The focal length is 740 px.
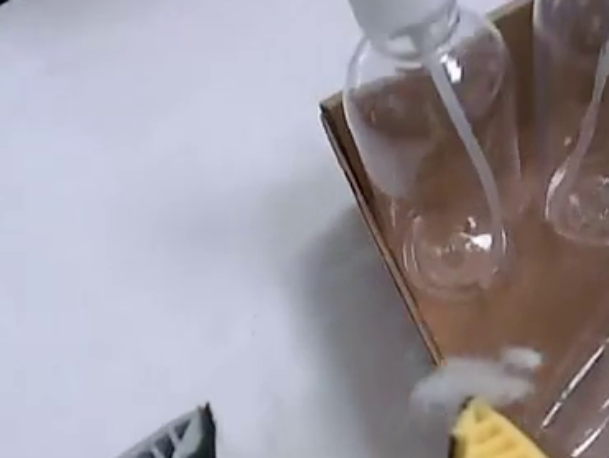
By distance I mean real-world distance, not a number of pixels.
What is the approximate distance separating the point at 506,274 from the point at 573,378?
0.039 meters

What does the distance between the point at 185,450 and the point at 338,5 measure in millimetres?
255

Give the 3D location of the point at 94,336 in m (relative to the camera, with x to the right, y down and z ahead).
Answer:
(-0.079, 0.041, 0.274)

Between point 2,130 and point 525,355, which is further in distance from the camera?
point 2,130

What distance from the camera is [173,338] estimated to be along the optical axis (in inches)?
10.42

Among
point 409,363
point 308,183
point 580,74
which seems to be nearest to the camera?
point 580,74

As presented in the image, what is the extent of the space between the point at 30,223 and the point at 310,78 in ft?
0.437

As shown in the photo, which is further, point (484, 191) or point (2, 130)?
point (2, 130)

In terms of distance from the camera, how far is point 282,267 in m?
0.268

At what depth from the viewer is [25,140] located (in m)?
0.342

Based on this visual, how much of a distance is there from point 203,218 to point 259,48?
8.6 cm

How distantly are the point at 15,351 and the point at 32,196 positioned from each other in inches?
2.91

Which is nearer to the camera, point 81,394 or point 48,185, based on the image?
point 81,394

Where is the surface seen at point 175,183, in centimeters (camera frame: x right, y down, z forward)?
(-5.3, -1.8, 30.2)

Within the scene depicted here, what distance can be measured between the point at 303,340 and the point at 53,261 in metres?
0.116

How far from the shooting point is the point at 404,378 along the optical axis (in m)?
0.235

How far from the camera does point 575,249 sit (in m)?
0.243

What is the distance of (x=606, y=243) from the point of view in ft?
0.790

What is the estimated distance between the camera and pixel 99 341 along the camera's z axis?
0.273m

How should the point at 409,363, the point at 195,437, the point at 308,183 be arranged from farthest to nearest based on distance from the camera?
1. the point at 308,183
2. the point at 409,363
3. the point at 195,437

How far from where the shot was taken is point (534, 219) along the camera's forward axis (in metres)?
0.250

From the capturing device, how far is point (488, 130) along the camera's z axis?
188 mm

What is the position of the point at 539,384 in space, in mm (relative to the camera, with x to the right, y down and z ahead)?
(70, 47, 224)
